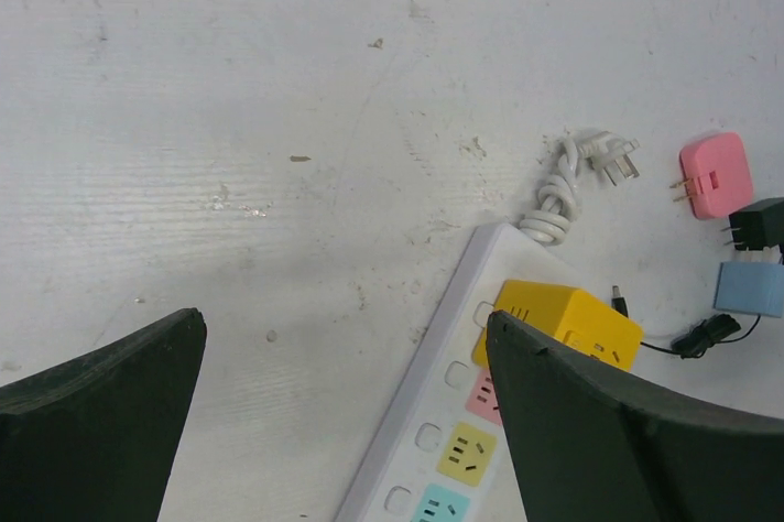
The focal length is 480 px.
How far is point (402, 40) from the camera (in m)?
0.315
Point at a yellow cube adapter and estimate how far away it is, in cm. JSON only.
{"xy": [558, 307], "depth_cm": 25.6}
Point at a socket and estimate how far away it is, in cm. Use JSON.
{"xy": [470, 447], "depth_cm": 30.3}
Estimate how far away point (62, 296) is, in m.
0.255
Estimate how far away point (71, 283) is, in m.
0.256
